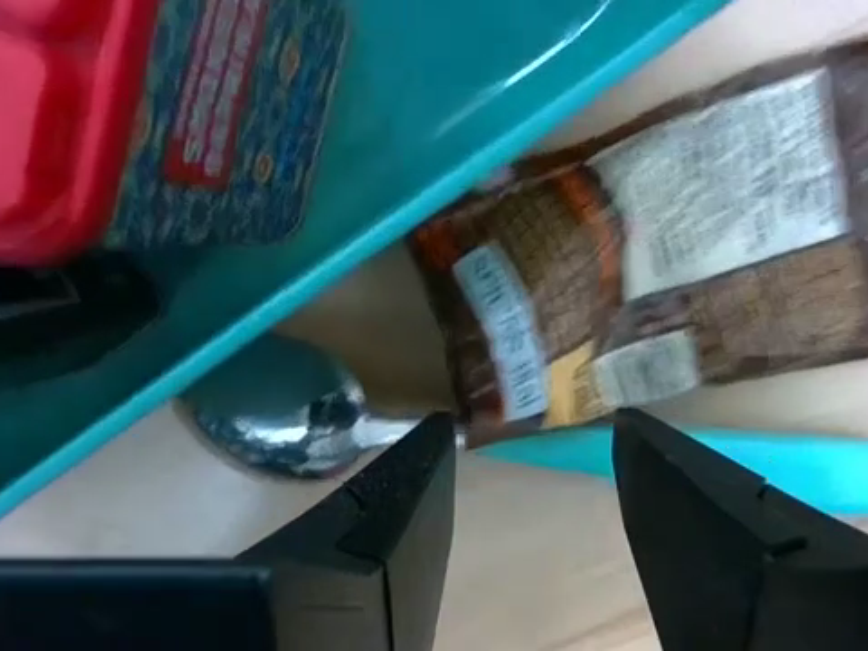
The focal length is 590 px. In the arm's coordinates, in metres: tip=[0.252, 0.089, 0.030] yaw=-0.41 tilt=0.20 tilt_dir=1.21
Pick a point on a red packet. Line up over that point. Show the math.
Red packet: pixel (9, 109)
Going straight down, the gripper lands at: (530, 402)
Gap right in the picture ≈ -0.059 m
Gap up in the picture ≈ 0.050 m
Picture right, in the arm's axes = (cos(yaw), sin(yaw)) = (cos(-0.41), sin(-0.41)) = (0.917, -0.399)
Picture up, in the arm's axes = (-sin(yaw), cos(yaw)) = (0.399, 0.917)
Move = gap right × picture right + gap up × picture up = -0.059 × (0.917, -0.399) + 0.050 × (0.399, 0.917) = (-0.034, 0.069) m
Goal = tip + move = (0.252, 0.089) + (-0.034, 0.069) = (0.218, 0.158) m
Distance to move = √((-0.034)² + 0.069²) = 0.077 m
Lined up before the move (within 0.02 m)? 0.077 ≥ 0.02, so no
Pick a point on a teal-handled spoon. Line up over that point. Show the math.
Teal-handled spoon: pixel (823, 472)
Going straight down, the gripper lands at: (530, 402)
Gap right in the picture ≈ 0.073 m
Gap up in the picture ≈ -0.022 m
Picture right, in the arm's axes = (cos(yaw), sin(yaw)) = (cos(-0.41), sin(-0.41)) = (0.917, -0.399)
Picture up, in the arm's axes = (-sin(yaw), cos(yaw)) = (0.399, 0.917)
Move = gap right × picture right + gap up × picture up = 0.073 × (0.917, -0.399) + (-0.022) × (0.399, 0.917) = (0.058, -0.049) m
Goal = tip + move = (0.252, 0.089) + (0.058, -0.049) = (0.310, 0.040) m
Distance to move = √(0.058² + (-0.049)²) = 0.076 m
Lined up before the move (within 0.02 m)? 0.076 ≥ 0.02, so no
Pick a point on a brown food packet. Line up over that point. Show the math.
Brown food packet: pixel (679, 235)
Going straight down, the gripper lands at: (530, 402)
Gap right in the picture ≈ 0.034 m
Gap up in the picture ≈ 0.037 m
Picture right, in the arm's axes = (cos(yaw), sin(yaw)) = (cos(-0.41), sin(-0.41)) = (0.917, -0.399)
Picture up, in the arm's axes = (-sin(yaw), cos(yaw)) = (0.399, 0.917)
Move = gap right × picture right + gap up × picture up = 0.034 × (0.917, -0.399) + 0.037 × (0.399, 0.917) = (0.046, 0.020) m
Goal = tip + move = (0.252, 0.089) + (0.046, 0.020) = (0.298, 0.109) m
Distance to move = √(0.046² + 0.020²) = 0.050 m
Lined up before the move (within 0.02 m)? 0.050 ≥ 0.02, so no
